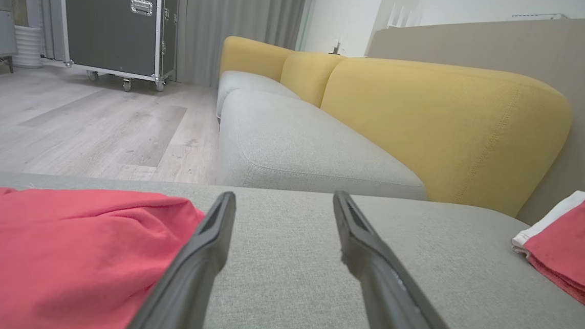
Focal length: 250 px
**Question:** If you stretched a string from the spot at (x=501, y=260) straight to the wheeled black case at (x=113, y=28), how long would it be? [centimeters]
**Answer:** 268.5

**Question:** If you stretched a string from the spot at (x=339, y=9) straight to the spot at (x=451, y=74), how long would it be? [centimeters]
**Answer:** 188.1

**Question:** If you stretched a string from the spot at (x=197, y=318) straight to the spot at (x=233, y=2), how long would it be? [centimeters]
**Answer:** 372.8

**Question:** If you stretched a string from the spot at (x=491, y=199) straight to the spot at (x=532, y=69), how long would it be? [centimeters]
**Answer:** 48.5

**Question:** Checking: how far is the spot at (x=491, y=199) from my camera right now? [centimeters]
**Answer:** 71.0

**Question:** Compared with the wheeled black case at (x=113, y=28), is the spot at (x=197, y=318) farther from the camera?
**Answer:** Nope

